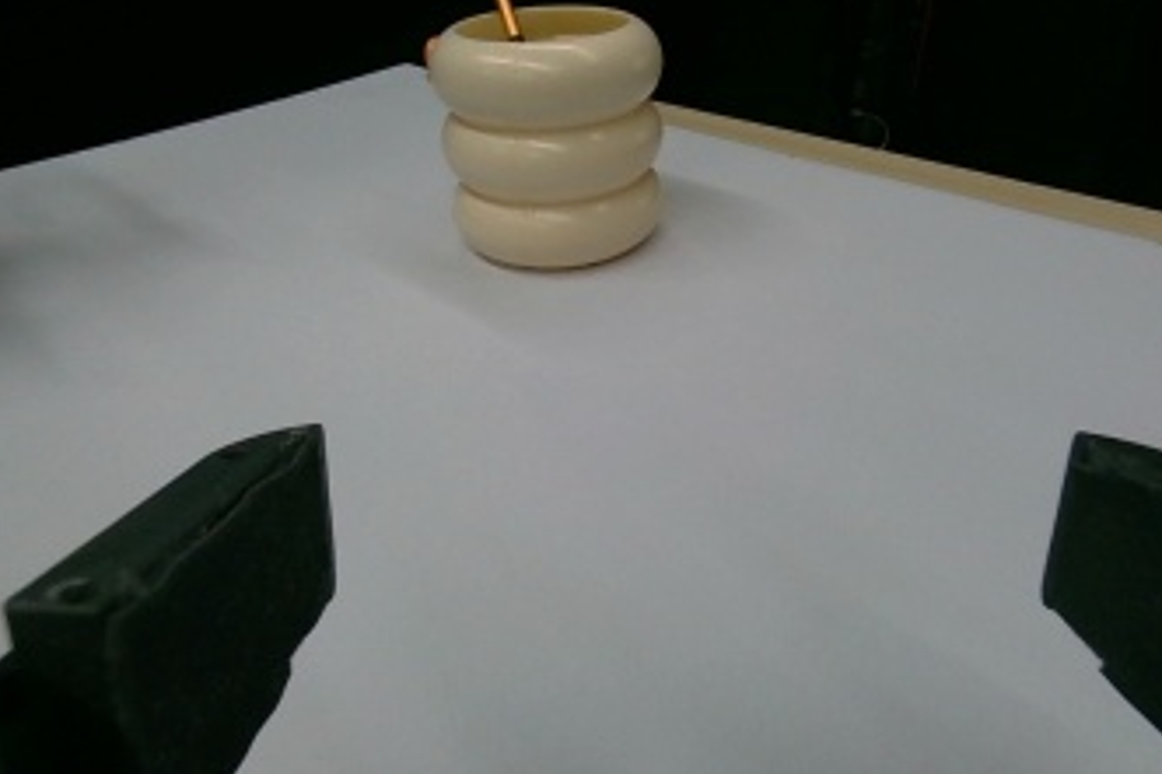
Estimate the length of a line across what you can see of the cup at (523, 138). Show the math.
True size ≈ 9.6 cm
Endpoints: (442, 138), (659, 138)
Apparent size = 659 − 442 = 217 px
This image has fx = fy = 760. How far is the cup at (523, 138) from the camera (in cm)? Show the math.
Distance from the camera = focal length × true size / apparent size = 760 × 9.6 / 217 = 33.6 cm
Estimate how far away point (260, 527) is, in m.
0.070
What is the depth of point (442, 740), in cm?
17.3
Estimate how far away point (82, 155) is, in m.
0.529
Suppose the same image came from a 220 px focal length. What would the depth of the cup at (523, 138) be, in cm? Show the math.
Distance from the camera = focal length × true size / apparent size = 220 × 9.6 / 217 = 9.7 cm
